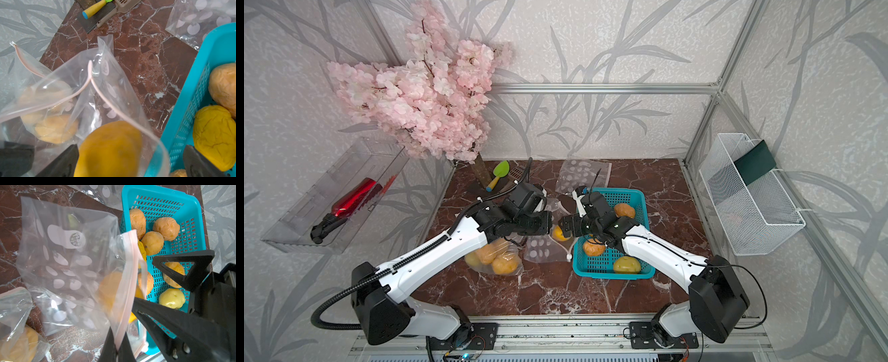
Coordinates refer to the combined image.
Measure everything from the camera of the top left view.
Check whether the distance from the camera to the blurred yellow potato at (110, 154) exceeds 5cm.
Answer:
Yes.
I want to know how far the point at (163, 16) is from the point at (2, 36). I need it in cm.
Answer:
60.8cm.
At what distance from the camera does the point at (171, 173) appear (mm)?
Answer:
164mm.
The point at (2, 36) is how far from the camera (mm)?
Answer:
486mm.
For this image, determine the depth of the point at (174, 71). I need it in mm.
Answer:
249mm.
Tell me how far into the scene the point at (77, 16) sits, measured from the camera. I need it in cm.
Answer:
50.3cm.
